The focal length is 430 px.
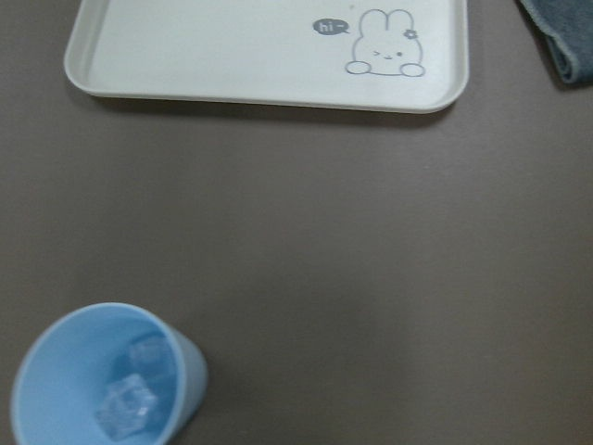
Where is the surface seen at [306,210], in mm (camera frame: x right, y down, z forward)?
(6, -7, 298)

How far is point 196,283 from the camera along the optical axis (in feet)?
0.937

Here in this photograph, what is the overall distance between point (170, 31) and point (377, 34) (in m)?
0.166

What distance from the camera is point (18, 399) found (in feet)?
0.620

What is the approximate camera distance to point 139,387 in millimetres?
254

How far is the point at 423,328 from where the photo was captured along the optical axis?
0.889ft

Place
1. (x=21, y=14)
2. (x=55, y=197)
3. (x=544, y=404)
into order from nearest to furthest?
(x=544, y=404), (x=55, y=197), (x=21, y=14)

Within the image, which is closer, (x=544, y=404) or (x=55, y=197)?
(x=544, y=404)

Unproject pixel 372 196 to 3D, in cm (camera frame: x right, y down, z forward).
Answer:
(5.2, -1.8, 29.9)

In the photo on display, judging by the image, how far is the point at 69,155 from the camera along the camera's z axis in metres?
0.319

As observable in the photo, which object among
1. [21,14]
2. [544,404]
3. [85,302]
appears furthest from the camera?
[21,14]

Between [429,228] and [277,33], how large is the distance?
7.64 inches

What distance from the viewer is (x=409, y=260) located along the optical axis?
0.284 metres

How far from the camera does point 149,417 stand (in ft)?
0.808

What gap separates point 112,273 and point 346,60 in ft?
0.761

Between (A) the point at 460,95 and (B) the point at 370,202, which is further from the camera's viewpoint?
(A) the point at 460,95

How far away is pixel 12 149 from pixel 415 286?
311mm

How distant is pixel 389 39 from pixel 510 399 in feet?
0.877

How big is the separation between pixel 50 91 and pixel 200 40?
0.409 feet

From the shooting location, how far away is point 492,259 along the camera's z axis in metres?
0.282

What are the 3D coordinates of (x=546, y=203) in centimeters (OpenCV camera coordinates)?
(17.0, -1.2, 29.2)

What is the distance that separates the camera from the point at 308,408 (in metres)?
0.260

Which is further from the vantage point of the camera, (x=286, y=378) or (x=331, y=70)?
(x=331, y=70)
